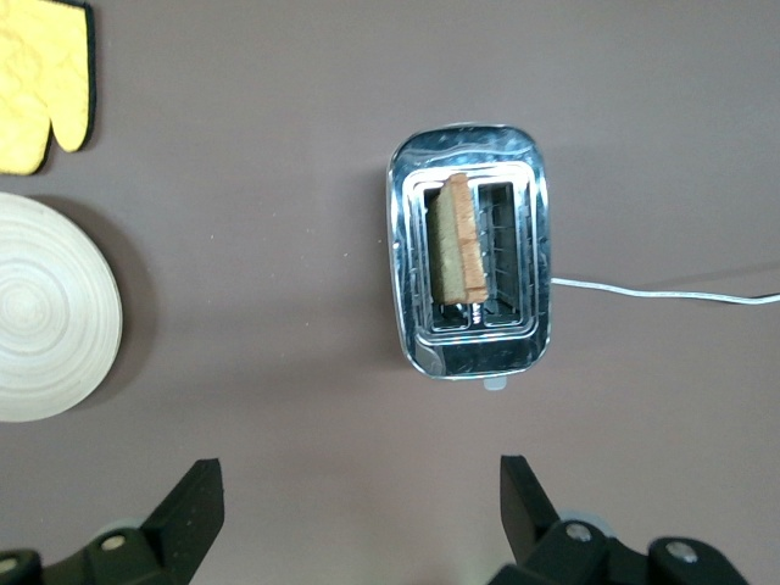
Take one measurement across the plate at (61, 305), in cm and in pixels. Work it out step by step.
Real size ≈ 26.4 cm
Opposite edges: (60, 215), (60, 412)
Size in pixels = 412 − 215 = 197 px
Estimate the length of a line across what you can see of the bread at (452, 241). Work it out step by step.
Real size ≈ 10.9 cm
Opposite edges: (444, 184), (461, 302)
Size in pixels = √((461 − 444)² + (302 − 184)²) = 119 px
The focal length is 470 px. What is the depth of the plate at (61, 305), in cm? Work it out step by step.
Depth = focal length × real size ÷ size in pixels = 470 × 26.4 ÷ 197 = 63.0 cm
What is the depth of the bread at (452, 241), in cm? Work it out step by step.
Depth = focal length × real size ÷ size in pixels = 470 × 10.9 ÷ 119 = 43.1 cm
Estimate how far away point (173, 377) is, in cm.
65.7
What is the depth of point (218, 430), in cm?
66.7
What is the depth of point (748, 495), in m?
0.674
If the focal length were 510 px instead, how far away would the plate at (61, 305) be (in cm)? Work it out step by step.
Depth = focal length × real size ÷ size in pixels = 510 × 26.4 ÷ 197 = 68.3 cm
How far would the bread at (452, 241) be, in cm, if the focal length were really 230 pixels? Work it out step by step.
Depth = focal length × real size ÷ size in pixels = 230 × 10.9 ÷ 119 = 21.1 cm
